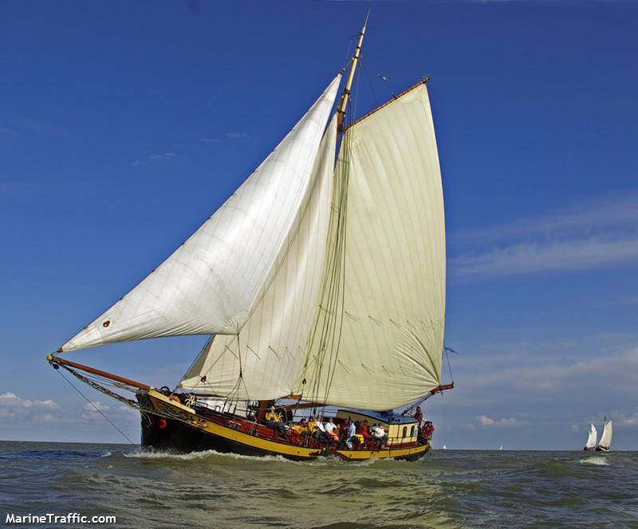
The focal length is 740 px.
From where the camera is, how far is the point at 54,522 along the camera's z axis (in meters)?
17.8

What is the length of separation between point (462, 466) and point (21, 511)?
31777 mm

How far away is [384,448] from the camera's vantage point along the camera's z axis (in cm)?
3984

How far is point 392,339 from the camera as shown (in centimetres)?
4250

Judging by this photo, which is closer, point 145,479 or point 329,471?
point 145,479

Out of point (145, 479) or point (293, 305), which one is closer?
point (145, 479)

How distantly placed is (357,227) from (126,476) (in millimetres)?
20029

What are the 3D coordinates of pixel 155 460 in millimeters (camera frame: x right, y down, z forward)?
(-6857, 8265, 31078)

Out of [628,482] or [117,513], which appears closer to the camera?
[117,513]

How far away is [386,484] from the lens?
28953mm

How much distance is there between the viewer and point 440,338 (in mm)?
45719

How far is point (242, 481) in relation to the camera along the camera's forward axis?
2605 centimetres

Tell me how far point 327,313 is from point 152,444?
12453 mm

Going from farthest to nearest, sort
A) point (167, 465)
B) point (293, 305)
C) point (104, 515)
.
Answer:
1. point (293, 305)
2. point (167, 465)
3. point (104, 515)

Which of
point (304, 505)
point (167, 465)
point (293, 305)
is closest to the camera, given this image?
point (304, 505)

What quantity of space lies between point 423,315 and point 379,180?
8.49 meters

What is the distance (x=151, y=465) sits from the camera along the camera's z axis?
2952cm

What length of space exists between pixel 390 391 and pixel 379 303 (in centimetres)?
527

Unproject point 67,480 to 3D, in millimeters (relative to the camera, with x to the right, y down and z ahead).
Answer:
(-8504, 7318, 24984)

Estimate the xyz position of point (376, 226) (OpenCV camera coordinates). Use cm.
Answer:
(322, -214, 4172)

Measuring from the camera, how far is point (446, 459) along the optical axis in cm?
5591

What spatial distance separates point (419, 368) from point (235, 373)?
46.1 feet

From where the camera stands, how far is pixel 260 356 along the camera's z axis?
3500cm
